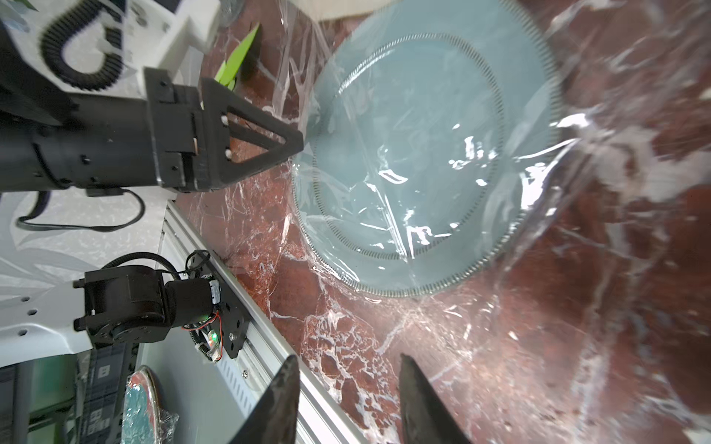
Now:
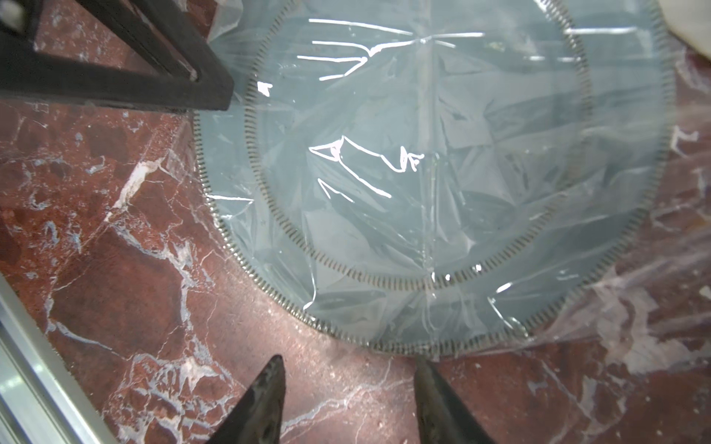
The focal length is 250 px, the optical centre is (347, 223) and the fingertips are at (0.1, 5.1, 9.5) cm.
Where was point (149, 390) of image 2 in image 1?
[317, 335]
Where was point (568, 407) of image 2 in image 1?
[600, 255]
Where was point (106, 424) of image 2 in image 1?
[303, 361]
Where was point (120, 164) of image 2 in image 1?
[279, 222]
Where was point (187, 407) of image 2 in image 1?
[336, 340]
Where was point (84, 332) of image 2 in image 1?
[284, 313]
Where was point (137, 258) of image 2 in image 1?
[296, 265]
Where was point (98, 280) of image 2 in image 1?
[283, 283]
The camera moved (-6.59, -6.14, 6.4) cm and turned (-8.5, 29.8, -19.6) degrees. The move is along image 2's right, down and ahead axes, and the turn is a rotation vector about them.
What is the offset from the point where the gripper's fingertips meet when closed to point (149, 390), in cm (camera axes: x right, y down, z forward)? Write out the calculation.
Match in image 1: (317, 335)
Lens distortion: small
With the camera's turn undone = (317, 335) rotated by (8.5, -29.8, 19.6) degrees = (128, 272)
Disparity in y = 272 - 390 = -118 px
Pixels from centre = 272 - 223 = 49 px
Depth = (focal length * move down - pixels from centre * move ahead) / disparity = (250 * (-6.14) - 49 * 6.4) / (-118) = (-1535 - 313.6) / (-118) = -1848.6 / (-118) = 15.7 cm
Right of the camera: about -12.4 cm
Down from the camera: about 9.9 cm
From the fingertips = (right, down, depth) - fingertips = (-12.4, 9.9, 15.7) - (0.1, 5.1, 9.5) = (-12.5, 4.8, 6.2) cm
Between the fingers? no
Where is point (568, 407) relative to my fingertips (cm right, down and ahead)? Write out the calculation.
Match in image 1: (600, 255)
Lens distortion: small
With the camera's turn undone = (600, 255) rotated by (8.5, -29.8, 19.6) degrees = (404, 256)
Disparity in x = 404 - 568 = -164 px
Pixels from centre = 404 - 347 = 57 px
Depth = (focal length * move right - pixels from centre * move ahead) / disparity = (250 * (-6.59) - 57 * 6.4) / (-164) = (-1647.5 - 364.8) / (-164) = -2012.3 / (-164) = 12.3 cm
Right of the camera: about 10.9 cm
Down from the camera: about 8.5 cm
From the fingertips = (right, down, depth) - fingertips = (10.9, 8.5, 12.3) - (0.1, 5.1, 9.5) = (10.8, 3.4, 2.8) cm
Between the fingers? no
